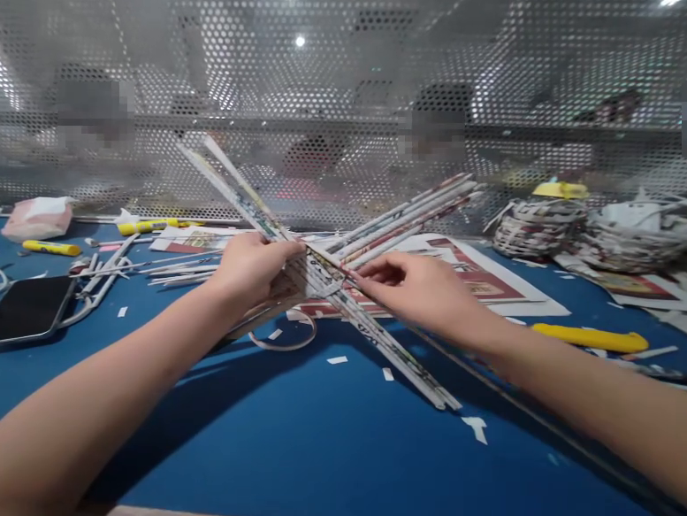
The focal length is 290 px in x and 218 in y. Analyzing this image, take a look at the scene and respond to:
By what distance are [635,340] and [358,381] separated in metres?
0.366

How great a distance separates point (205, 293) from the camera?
7.62 inches

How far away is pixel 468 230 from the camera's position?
808 millimetres

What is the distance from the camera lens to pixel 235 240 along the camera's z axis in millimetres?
247

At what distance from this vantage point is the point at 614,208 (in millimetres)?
653

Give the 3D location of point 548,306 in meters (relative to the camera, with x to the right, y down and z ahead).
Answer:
(0.297, 0.100, 0.495)

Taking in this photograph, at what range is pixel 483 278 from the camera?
55.2 centimetres

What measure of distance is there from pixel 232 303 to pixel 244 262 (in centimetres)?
4.4

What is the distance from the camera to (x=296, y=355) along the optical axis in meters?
0.310

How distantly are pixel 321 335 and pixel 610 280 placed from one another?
0.560 m

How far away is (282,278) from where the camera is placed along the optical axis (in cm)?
27.4

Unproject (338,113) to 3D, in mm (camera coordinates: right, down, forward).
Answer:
(-131, -2740, 4414)

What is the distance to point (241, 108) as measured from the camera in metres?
3.593

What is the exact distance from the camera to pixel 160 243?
0.509 m

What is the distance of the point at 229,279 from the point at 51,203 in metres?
0.591

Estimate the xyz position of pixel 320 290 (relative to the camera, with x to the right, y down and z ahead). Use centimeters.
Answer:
(-2.3, 4.2, 27.3)
